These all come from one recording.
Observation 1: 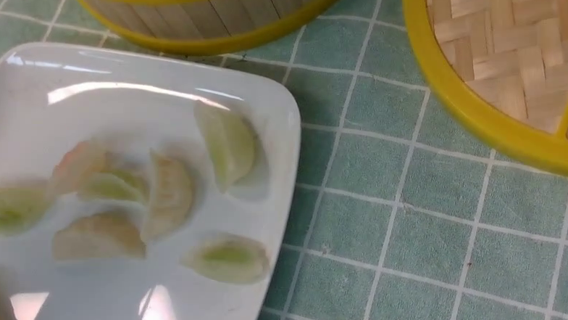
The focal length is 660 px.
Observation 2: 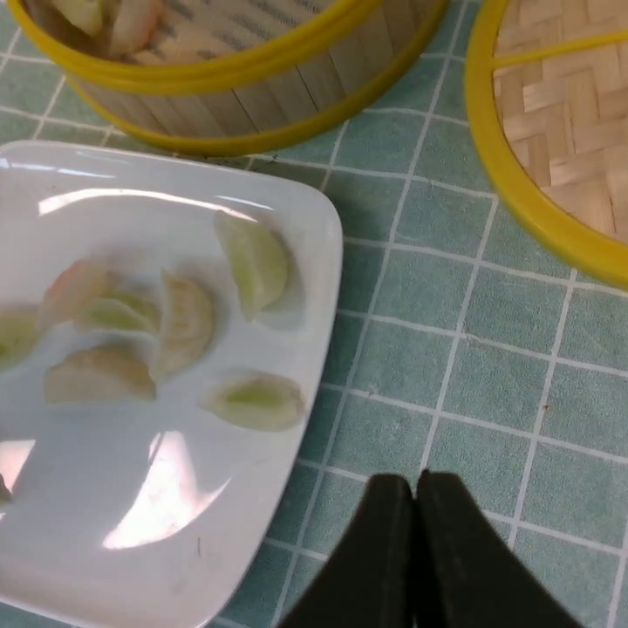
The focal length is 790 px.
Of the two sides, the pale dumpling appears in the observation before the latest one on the left.
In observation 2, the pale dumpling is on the left.
